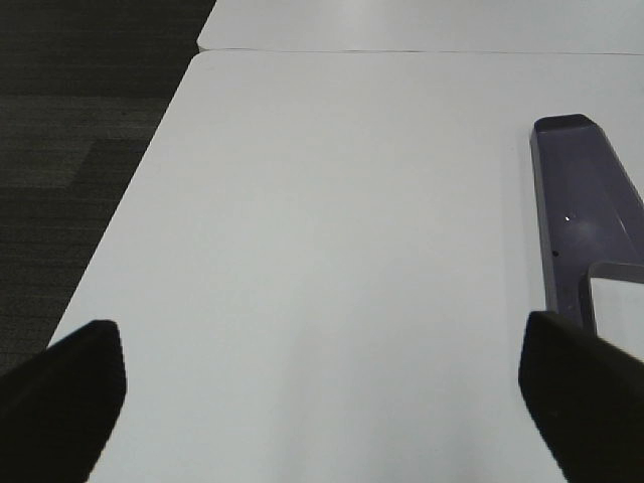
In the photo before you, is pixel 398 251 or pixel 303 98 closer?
pixel 398 251

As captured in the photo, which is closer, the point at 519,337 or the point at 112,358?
the point at 112,358

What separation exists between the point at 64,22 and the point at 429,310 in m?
2.37

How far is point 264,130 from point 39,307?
3.359ft

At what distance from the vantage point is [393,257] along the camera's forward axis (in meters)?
0.46

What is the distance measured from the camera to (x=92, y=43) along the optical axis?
6.883 feet

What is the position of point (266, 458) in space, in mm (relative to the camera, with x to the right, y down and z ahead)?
(-38, 170, 356)

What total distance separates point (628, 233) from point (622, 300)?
0.08m

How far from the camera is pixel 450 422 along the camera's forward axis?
36.8cm

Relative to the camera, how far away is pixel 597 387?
93 mm

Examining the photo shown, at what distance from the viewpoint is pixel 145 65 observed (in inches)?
77.97

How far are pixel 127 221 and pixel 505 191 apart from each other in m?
0.38

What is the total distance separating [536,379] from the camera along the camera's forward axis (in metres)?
0.12

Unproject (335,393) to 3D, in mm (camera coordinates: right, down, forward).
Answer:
(12, 134, 383)

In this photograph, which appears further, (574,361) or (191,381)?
(191,381)

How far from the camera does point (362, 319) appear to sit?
42.3 cm

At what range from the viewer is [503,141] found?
557mm

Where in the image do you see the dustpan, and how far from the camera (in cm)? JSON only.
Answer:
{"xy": [584, 210], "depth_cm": 48.8}
